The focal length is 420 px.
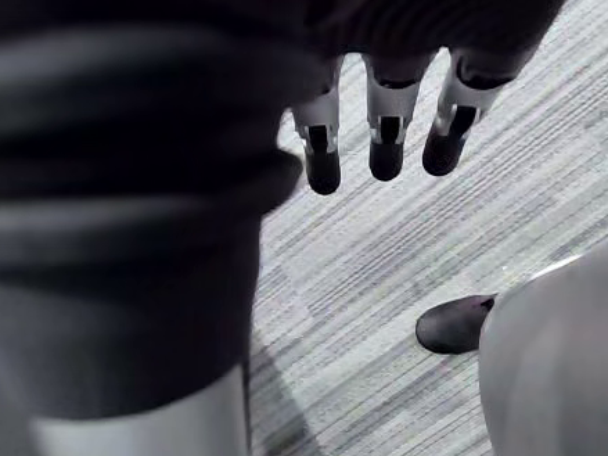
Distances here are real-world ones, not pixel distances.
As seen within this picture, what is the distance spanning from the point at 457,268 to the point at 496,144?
0.194 metres

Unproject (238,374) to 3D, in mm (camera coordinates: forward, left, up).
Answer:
(81, 13, -29)

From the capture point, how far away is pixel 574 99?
0.590m

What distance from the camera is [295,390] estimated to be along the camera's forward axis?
0.634 m

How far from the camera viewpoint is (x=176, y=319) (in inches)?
2.65

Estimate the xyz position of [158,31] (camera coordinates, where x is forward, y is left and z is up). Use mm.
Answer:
(51, 17, 22)

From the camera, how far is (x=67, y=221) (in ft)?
0.188

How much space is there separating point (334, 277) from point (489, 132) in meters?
0.323

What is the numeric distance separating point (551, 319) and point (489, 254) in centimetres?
44.5

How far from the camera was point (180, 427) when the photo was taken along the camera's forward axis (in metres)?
0.073

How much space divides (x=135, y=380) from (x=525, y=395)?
0.166m

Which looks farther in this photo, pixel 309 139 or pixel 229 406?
pixel 309 139

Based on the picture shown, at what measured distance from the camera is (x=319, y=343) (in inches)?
25.16

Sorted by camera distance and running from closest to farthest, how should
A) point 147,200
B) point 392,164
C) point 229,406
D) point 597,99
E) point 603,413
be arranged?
point 147,200 < point 229,406 < point 603,413 < point 392,164 < point 597,99

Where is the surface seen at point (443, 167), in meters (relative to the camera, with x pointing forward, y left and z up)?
(0.178, -0.060, 0.026)

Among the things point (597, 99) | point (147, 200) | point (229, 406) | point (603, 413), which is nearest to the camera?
point (147, 200)

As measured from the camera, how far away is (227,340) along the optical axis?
76 mm

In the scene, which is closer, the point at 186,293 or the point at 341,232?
the point at 186,293

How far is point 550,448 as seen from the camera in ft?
0.476

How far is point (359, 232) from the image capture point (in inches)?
26.15

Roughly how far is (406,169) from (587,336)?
1.769ft
